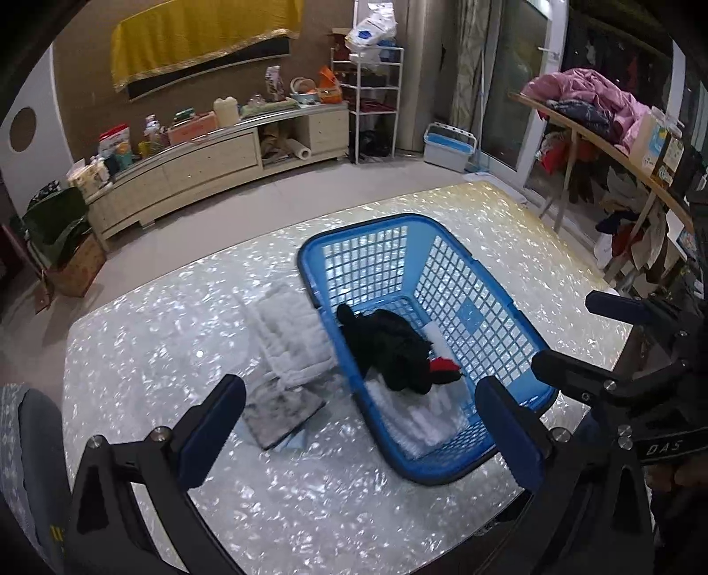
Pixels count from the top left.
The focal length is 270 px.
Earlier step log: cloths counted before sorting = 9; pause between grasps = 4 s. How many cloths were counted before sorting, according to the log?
The log says 9 cloths were counted before sorting.
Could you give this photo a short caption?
A laundry basket and some folded cloths sit on a shiny covered table in a cluttered room.
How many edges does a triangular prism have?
Nine edges
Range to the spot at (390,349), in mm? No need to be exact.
283 mm
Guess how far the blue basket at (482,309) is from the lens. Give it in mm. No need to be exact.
288 mm
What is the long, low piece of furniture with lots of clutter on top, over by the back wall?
It is a long, low cabinet with drawers.
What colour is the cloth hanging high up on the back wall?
The hanging cloth is golden yellow.
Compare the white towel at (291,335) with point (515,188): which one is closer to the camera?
the white towel at (291,335)
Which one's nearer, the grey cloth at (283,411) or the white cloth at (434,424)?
the white cloth
